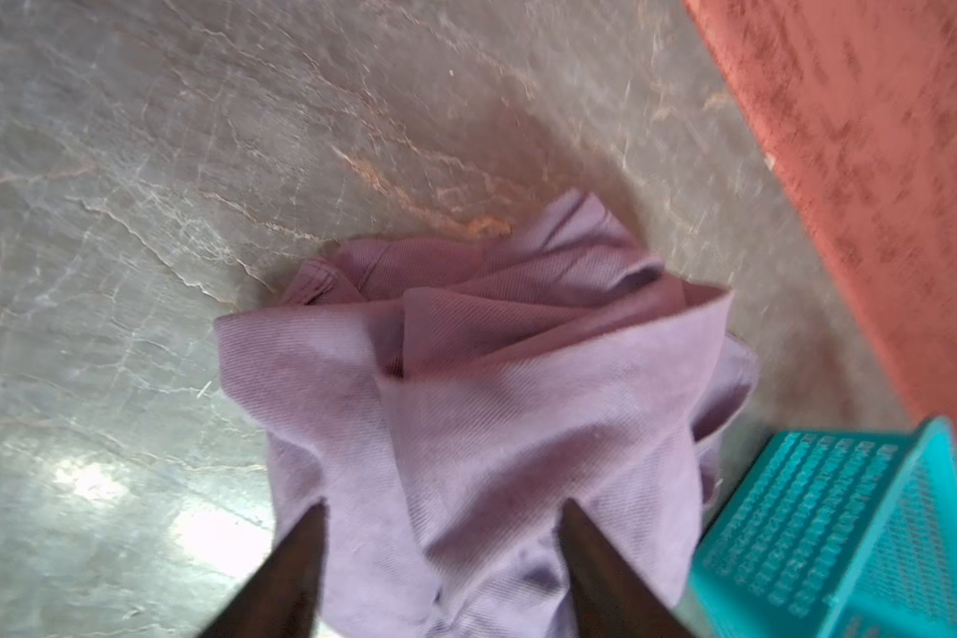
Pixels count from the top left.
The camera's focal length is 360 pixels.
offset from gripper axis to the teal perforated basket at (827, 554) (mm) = 299 to the right; 192 down
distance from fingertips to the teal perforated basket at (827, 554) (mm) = 371
